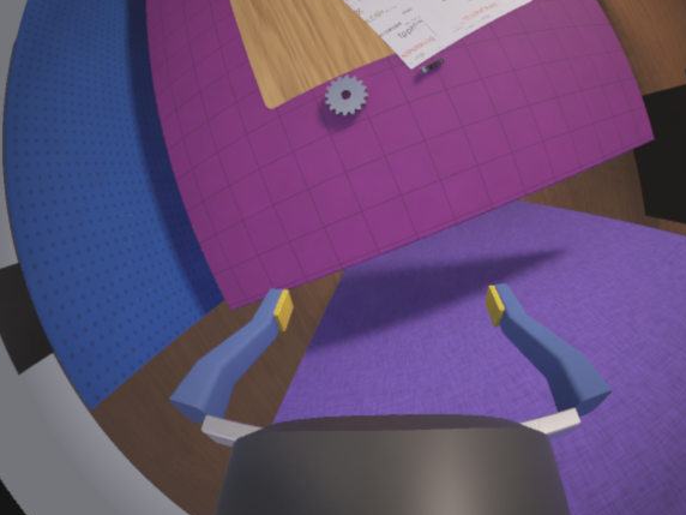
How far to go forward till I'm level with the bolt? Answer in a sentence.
Along where the gripper points, the separation between its tips and the bolt is 233 millimetres.
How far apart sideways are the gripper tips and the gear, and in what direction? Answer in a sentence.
With respect to the gripper tips, the lateral displacement of the gear is 39 millimetres left.
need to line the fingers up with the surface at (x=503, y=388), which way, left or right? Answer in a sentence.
Horizontally, the surface at (x=503, y=388) is offset from the gripper to the right.
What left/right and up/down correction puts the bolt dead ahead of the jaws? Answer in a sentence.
The in-plane displacement between the gripper axis and the bolt amounts to 49 millimetres right and 104 millimetres up.
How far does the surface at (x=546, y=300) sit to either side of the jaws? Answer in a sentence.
The side offset from the fingertips to the surface at (x=546, y=300) works out to 230 millimetres right.
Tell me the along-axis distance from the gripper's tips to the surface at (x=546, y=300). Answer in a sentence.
To be level with the surface at (x=546, y=300), the gripper must still advance 170 millimetres.
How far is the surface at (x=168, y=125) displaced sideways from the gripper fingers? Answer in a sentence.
To line the gripper up with the surface at (x=168, y=125), it needs to move 292 millimetres left.
